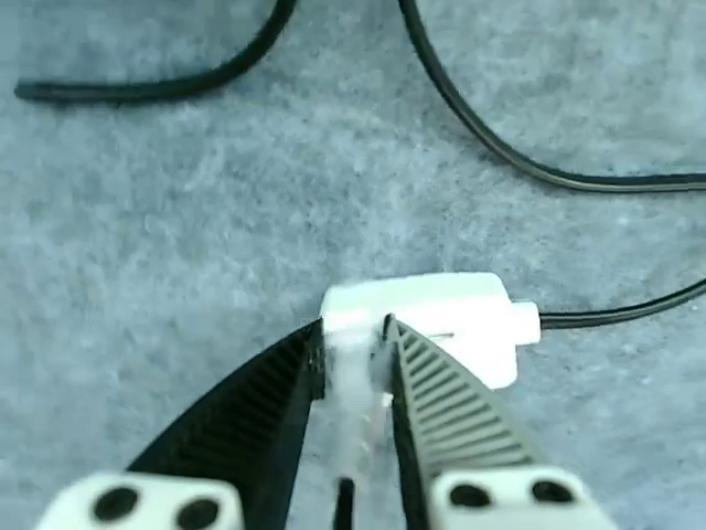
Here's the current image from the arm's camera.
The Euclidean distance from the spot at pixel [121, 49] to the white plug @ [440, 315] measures 9.9 cm.
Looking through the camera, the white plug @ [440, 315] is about 13.1 cm away.
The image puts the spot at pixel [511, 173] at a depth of 12.0 cm.
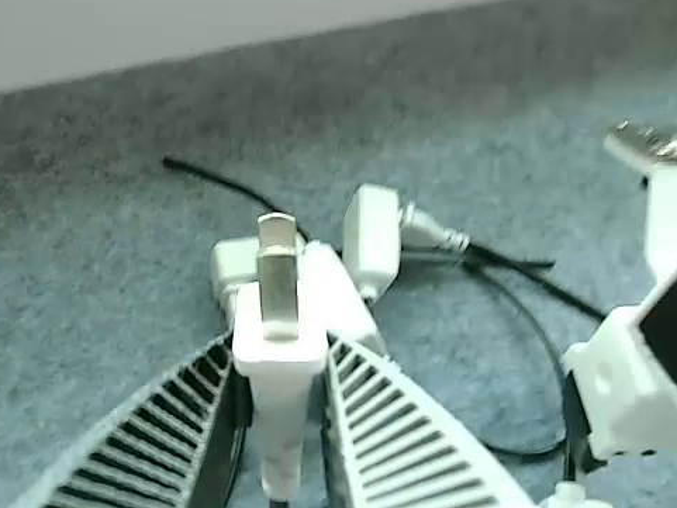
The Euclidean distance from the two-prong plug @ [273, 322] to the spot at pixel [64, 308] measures 22.7 cm.
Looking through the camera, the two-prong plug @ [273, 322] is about 11.3 cm away.
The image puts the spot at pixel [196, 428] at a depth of 9.9 cm.
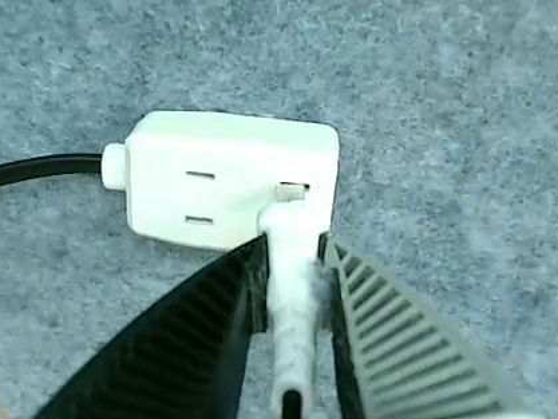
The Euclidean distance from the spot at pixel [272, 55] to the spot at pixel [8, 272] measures 10.3 cm.
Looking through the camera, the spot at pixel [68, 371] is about 19.6 cm away.
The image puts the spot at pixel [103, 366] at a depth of 9.3 cm.
